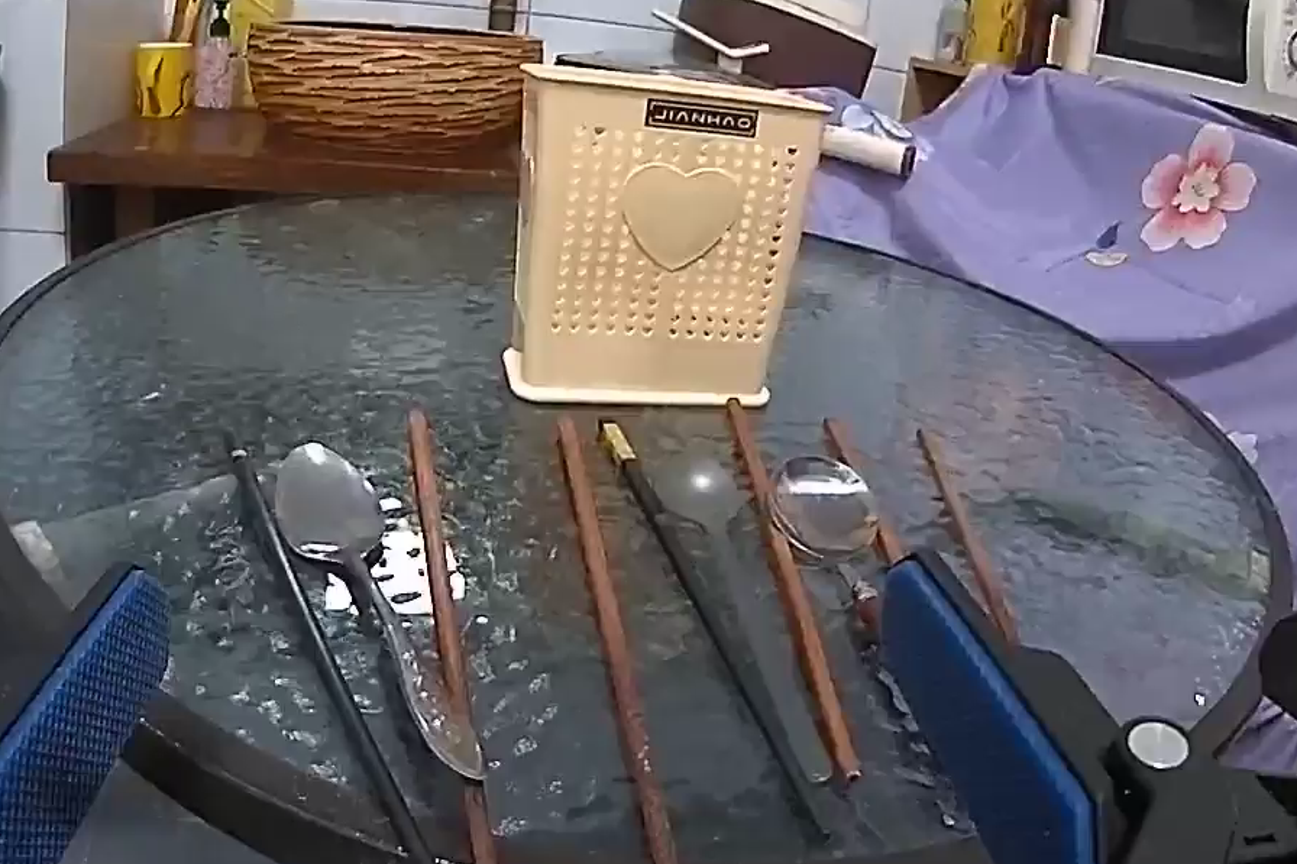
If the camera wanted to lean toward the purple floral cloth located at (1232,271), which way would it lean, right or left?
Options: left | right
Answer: right
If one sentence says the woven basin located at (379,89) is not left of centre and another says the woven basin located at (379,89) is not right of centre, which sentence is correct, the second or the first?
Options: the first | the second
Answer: the second
